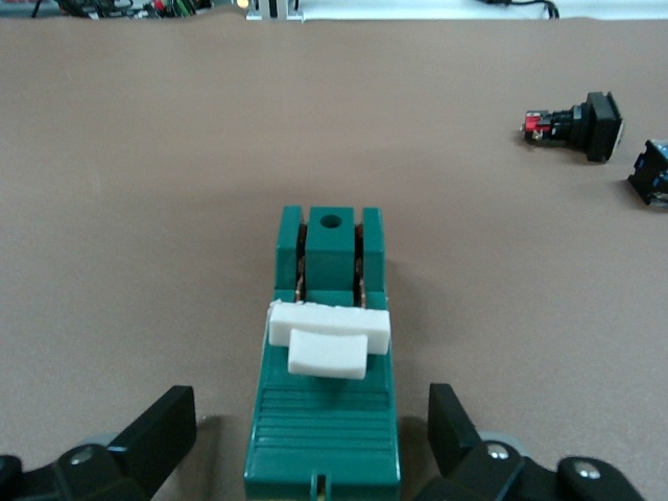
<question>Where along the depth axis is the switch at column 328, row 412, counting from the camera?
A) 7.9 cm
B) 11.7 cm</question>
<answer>B</answer>
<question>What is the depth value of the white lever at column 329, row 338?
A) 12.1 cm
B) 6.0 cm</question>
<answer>A</answer>
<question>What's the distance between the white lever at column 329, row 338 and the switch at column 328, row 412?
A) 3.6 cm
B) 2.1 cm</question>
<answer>B</answer>
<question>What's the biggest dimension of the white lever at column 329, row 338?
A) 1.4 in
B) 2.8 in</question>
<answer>A</answer>
